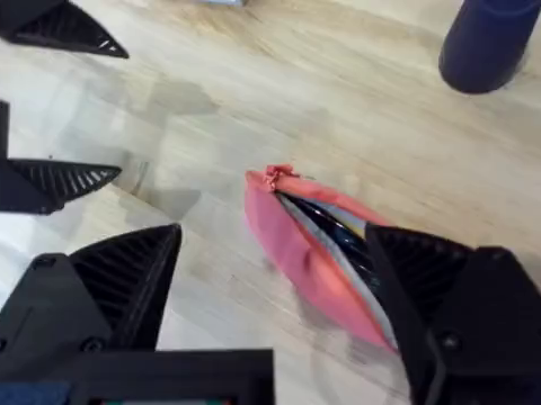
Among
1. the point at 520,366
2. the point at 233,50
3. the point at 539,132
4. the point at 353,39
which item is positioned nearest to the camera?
the point at 520,366

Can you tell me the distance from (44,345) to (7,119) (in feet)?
1.019

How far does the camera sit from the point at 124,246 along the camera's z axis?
158mm

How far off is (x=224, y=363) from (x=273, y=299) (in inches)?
14.00

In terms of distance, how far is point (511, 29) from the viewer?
33.4 cm

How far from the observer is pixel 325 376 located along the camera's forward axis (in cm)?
42.1

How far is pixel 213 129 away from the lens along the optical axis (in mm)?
500

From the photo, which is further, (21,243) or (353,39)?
(21,243)

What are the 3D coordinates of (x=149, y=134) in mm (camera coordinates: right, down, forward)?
(-154, -87, 522)

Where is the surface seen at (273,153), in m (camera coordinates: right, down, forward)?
(0.003, -0.057, 0.476)

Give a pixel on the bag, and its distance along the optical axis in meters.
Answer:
[308,264], 0.386 meters

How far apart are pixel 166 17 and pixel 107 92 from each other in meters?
0.128

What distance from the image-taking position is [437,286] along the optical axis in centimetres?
13.4

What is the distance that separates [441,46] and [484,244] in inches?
8.59

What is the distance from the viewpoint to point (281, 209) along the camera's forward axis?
1.228ft

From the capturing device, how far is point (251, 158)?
0.481 m

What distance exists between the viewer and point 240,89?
0.501m

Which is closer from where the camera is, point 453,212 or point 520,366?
point 520,366
